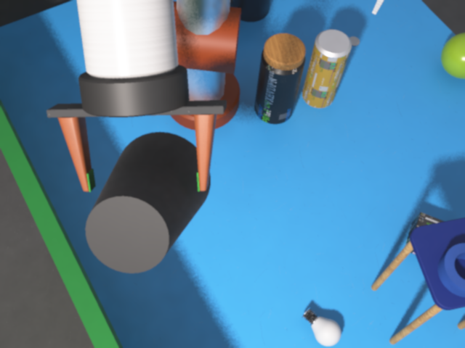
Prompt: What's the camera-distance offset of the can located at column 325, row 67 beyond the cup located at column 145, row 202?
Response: 0.45 m more distance.

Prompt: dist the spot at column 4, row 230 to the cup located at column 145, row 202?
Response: Approximately 1.58 m.

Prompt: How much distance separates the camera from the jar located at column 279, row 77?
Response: Its depth is about 0.80 m.

